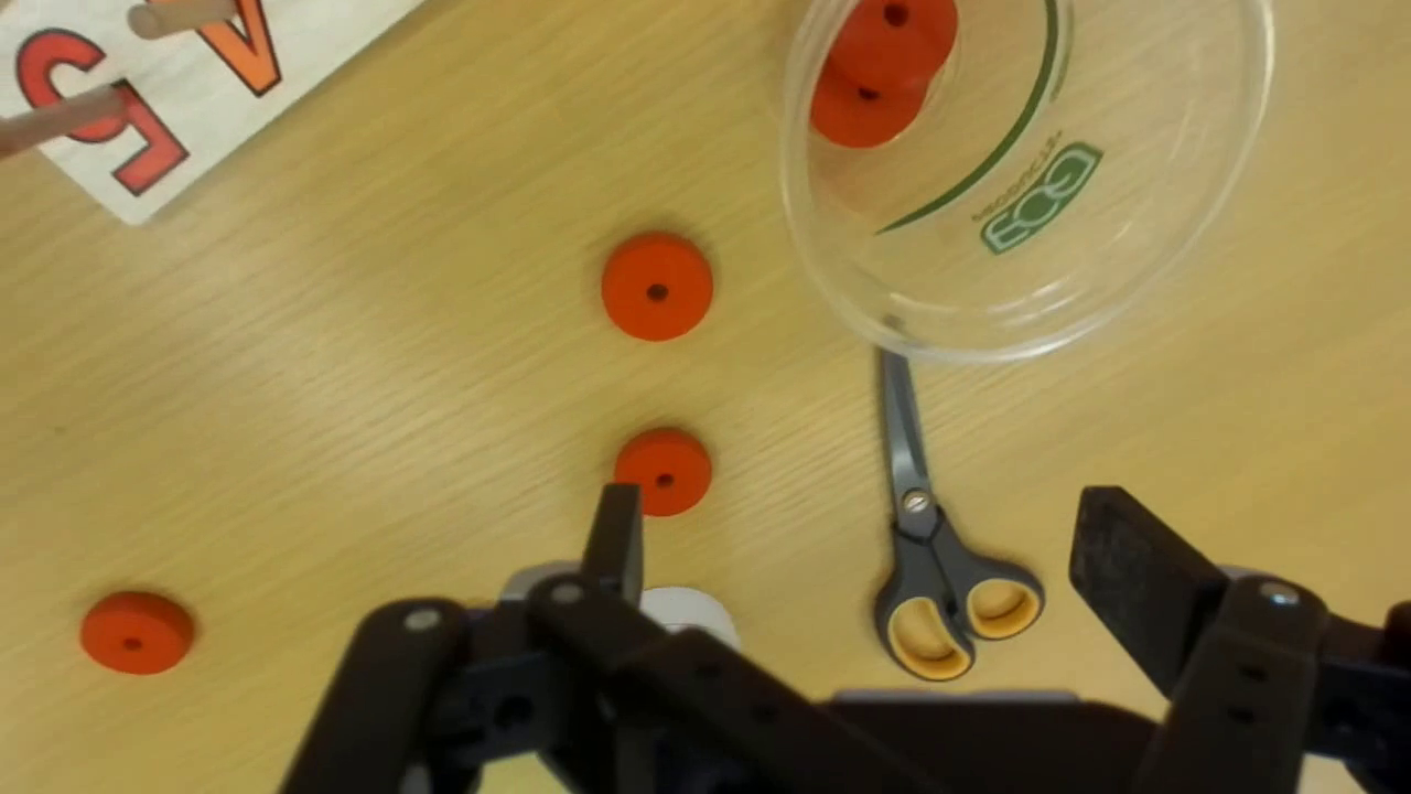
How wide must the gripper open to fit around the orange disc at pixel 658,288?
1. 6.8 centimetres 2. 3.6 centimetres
2.
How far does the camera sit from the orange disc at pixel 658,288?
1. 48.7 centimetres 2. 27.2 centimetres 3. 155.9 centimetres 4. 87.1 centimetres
2.
